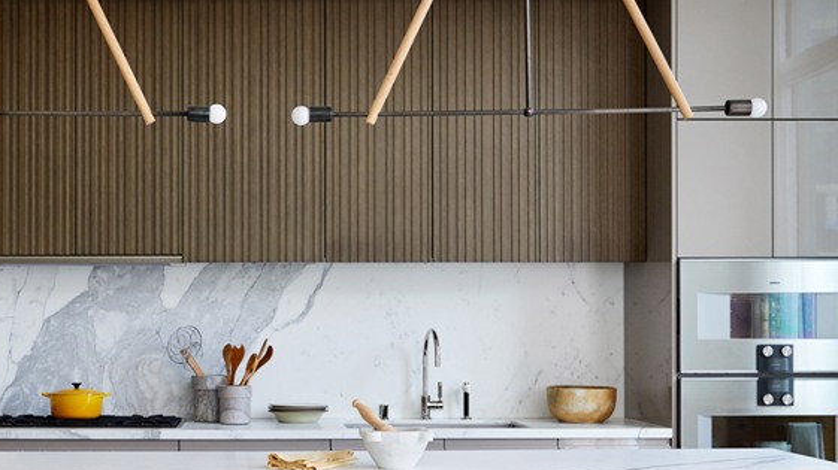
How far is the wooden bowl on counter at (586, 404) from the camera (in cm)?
457.0
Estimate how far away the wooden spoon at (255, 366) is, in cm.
473.8
